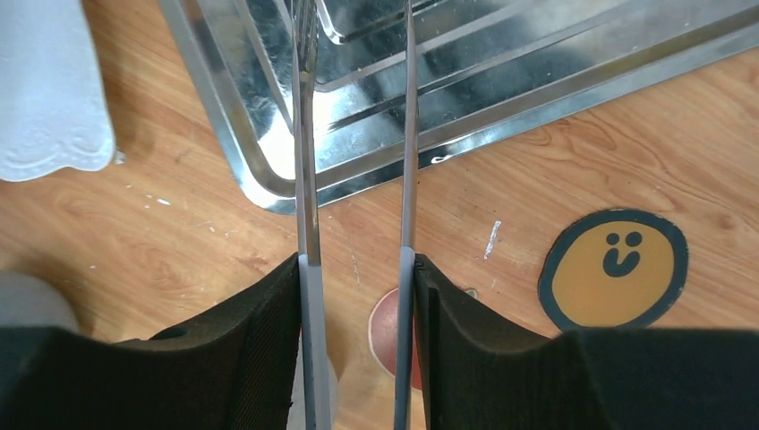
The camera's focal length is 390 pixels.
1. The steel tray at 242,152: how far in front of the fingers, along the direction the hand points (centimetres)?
Something like 10.2 centimetres.
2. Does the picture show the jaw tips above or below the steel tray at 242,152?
In the picture, the jaw tips are below the steel tray at 242,152.
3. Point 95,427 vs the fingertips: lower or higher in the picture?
Point 95,427 is lower in the picture.
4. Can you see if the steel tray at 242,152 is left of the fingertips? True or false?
True
